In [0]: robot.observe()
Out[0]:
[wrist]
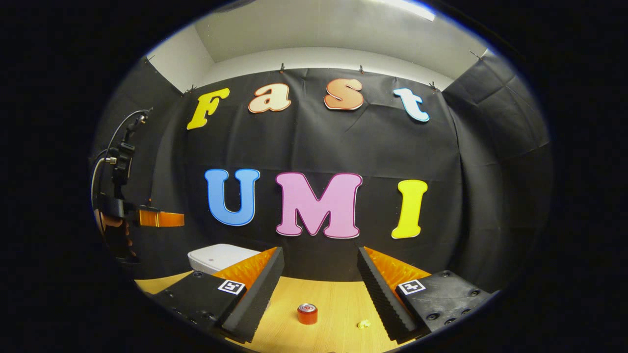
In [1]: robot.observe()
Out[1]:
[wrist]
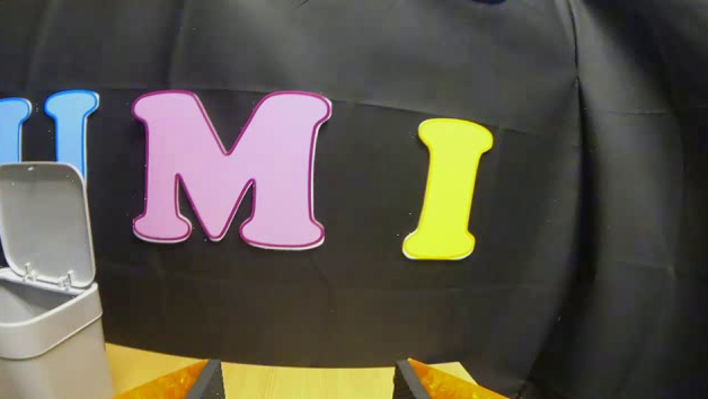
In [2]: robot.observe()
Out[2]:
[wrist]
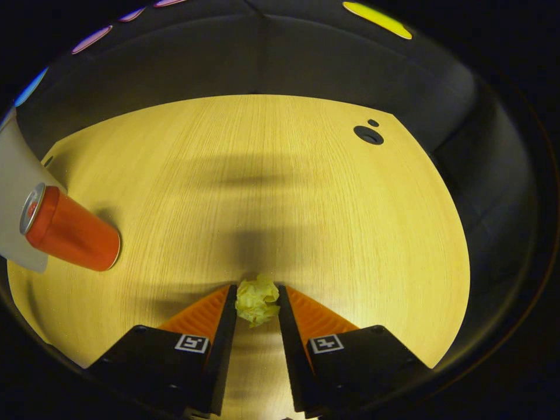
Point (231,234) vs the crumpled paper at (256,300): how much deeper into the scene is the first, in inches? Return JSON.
{"result_in": 1.8}
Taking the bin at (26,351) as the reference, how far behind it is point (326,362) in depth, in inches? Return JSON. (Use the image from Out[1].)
{"result_in": 18.3}
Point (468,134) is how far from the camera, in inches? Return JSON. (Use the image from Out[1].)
{"result_in": 26.5}
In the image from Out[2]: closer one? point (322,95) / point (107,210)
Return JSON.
{"result": "point (107,210)"}
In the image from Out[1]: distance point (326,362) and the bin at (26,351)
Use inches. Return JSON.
{"result_in": 22.8}
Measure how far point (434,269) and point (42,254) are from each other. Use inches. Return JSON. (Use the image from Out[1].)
{"result_in": 26.6}
